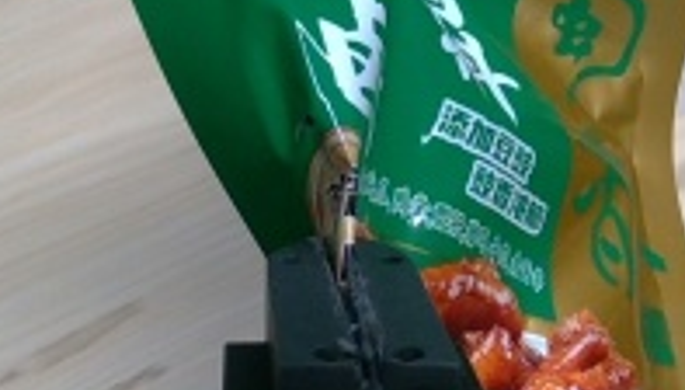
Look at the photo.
From the bag at (436,60) to pixel (130,259) it is 0.163 meters.
Between pixel (464,203) and pixel (130,259), the object deeper in the scene is pixel (130,259).
The real-world distance between pixel (217,367) and pixel (106,308) is approximately 0.045 meters.
The estimated distance from pixel (366,168) to pixel (464,203) is 0.030 meters.
